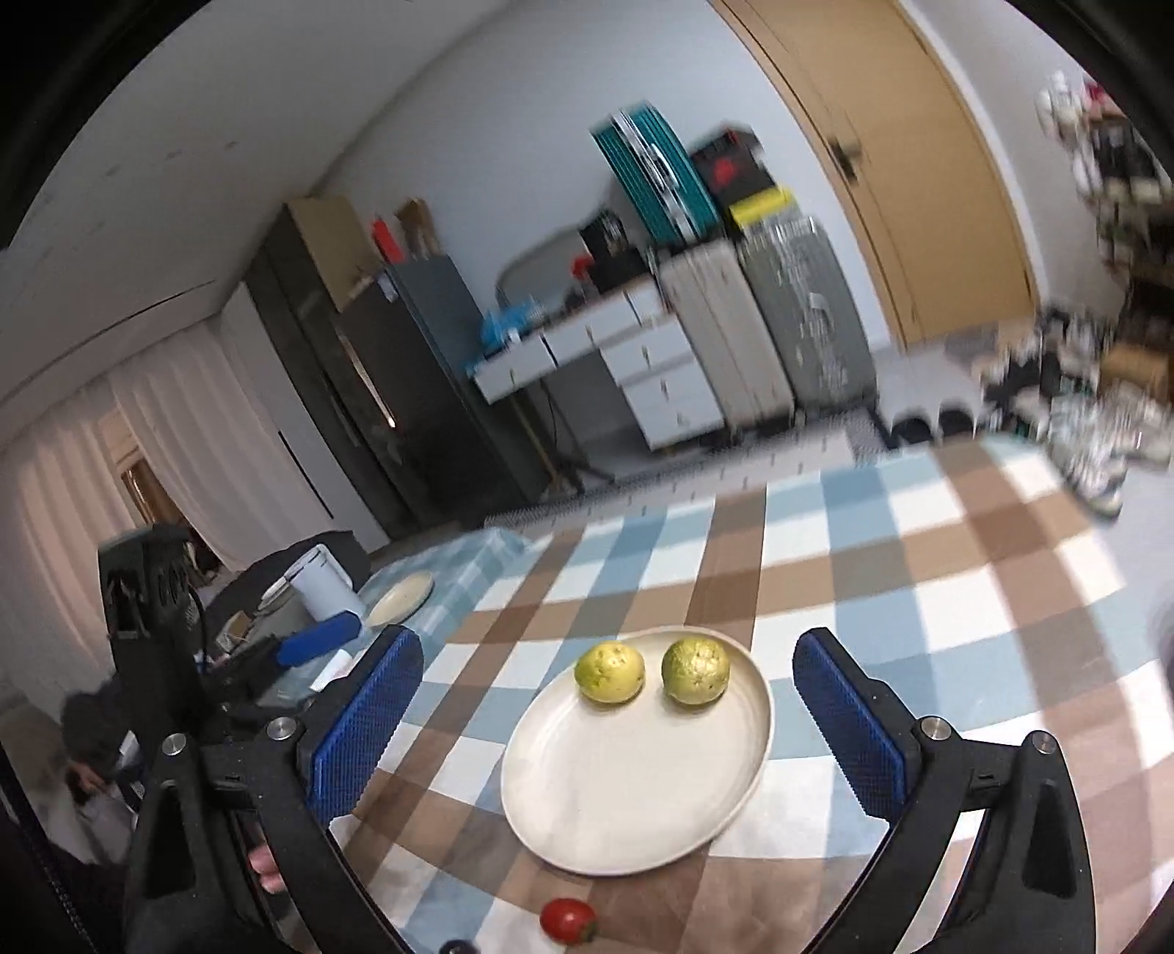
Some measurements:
- To end up at the white jug at (320, 581), does the plate at (605, 789) have to move farther from the camera or closer to it?
[A] farther
[B] closer
- [A]
- Is the plate at (605, 789) sitting left or right of the white jug at (320, 581) in the photo?
[A] left
[B] right
- [B]
- Is the yellow-green fruit at (609, 674) over 2.4 cm across?
[A] No
[B] Yes
- [B]
- For the white jug at (320, 581) to end up at the yellow-green fruit at (609, 674), does it shift right or left?
[A] left
[B] right
- [B]
- Which way, closer to the camera or farther from it, must the yellow-green fruit at (609, 674) be carried to arrive at the white jug at (320, 581)?
[A] closer
[B] farther
- [B]
